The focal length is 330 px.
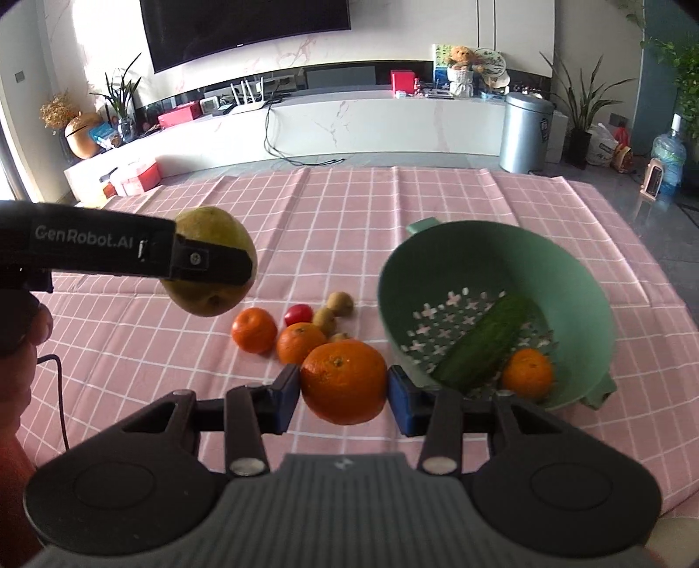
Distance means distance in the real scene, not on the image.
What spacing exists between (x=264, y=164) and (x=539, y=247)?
166.4 centimetres

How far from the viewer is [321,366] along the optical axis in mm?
135

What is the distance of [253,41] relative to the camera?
51.93 inches

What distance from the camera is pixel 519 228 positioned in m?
0.275

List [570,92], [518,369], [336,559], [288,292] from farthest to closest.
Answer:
[570,92], [288,292], [518,369], [336,559]

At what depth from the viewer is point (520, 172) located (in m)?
1.365

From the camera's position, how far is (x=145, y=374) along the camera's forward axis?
0.294 metres

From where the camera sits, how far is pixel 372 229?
1.411ft

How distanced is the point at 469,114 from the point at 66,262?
5.801 feet

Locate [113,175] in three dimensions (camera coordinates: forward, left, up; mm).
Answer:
(1577, 1454, 749)

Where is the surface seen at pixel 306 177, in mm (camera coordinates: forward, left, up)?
(563, 70, 211)

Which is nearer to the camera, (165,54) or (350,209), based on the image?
(350,209)

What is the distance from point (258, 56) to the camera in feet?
4.789

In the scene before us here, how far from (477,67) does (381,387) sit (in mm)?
1869

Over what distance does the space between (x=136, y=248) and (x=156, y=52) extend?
2.151 meters

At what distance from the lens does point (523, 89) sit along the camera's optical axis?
138.8 centimetres

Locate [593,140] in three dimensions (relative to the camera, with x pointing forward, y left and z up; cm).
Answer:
(137.7, -149.8, 92.5)

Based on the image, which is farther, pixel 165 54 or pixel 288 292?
pixel 165 54

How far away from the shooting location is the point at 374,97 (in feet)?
4.782

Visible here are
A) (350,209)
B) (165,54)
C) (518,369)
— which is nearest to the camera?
(518,369)

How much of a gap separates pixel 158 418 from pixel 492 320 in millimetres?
254

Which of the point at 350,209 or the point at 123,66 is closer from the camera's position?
the point at 350,209

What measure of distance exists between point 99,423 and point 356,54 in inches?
74.91
